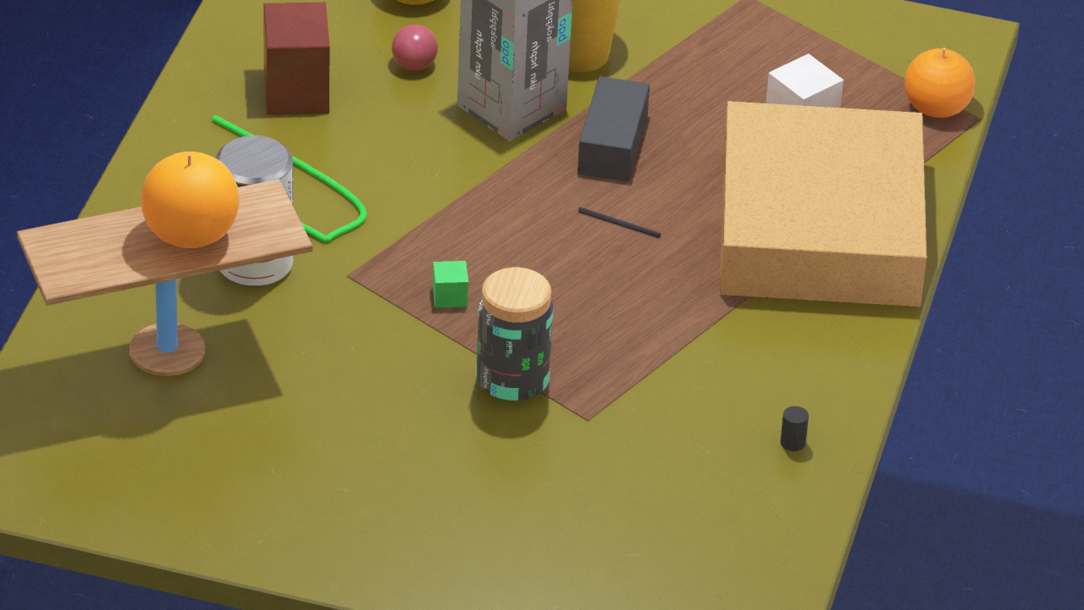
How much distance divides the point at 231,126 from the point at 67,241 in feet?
1.169

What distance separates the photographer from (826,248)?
12.309ft

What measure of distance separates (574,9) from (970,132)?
1.246 feet

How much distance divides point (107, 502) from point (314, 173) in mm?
457

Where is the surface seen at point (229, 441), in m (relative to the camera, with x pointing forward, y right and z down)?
(3.622, -0.261, 0.114)

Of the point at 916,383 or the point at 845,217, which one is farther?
the point at 916,383

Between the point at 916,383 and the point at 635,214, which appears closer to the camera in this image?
the point at 635,214

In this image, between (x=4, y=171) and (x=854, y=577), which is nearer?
(x=854, y=577)

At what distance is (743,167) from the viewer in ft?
12.573

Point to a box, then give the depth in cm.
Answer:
[613,129], 389.7 cm

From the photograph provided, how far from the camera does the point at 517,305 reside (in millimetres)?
3607

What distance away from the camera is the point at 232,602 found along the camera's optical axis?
3.509m

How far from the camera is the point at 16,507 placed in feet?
11.656

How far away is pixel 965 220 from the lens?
5.022m

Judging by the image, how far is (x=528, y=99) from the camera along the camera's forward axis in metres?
3.928

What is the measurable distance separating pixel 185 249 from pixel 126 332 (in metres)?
0.144

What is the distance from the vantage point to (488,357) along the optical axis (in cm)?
364.5

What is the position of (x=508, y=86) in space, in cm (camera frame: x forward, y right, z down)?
(390.3, -3.0, -19.6)
